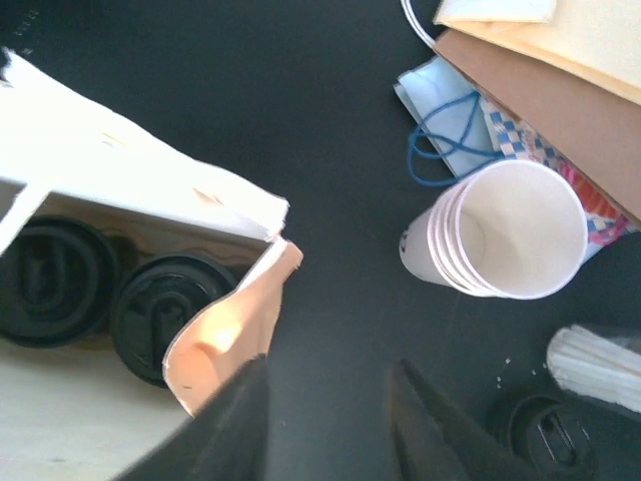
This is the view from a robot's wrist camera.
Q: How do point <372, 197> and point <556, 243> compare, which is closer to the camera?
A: point <556, 243>
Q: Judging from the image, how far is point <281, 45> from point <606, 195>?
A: 35.6 cm
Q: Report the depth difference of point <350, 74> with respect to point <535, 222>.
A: 13.8 cm
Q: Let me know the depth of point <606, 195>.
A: 37.3 cm
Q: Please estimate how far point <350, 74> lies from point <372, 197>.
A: 13.4 cm
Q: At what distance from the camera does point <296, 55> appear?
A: 40.9 cm
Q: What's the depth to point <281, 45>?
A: 40.8 cm
